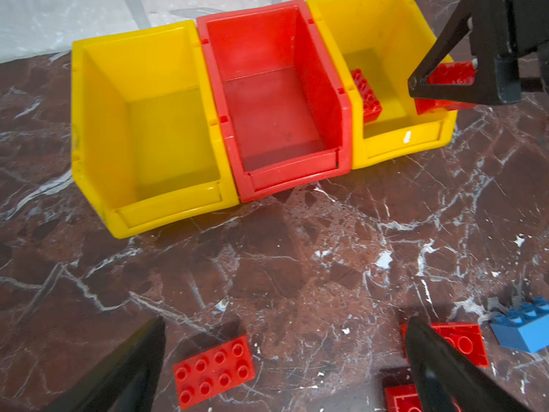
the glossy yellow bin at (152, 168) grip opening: 12 cm
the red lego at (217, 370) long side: 7 cm
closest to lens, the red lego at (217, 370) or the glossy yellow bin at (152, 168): The red lego
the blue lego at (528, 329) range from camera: 21 cm
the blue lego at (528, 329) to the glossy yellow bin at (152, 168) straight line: 40 cm
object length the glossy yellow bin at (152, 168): 18 cm
